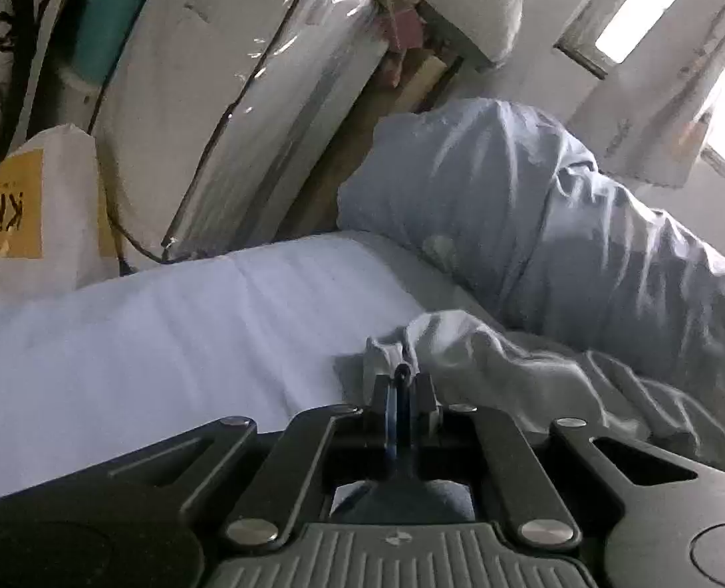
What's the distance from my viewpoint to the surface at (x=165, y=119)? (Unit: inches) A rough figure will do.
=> 28
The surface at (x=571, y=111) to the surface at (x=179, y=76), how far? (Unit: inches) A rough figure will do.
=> 38
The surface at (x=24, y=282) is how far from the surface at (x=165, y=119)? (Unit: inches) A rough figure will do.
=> 14
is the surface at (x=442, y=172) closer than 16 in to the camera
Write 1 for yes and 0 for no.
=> 0
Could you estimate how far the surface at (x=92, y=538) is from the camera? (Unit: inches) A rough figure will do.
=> 2
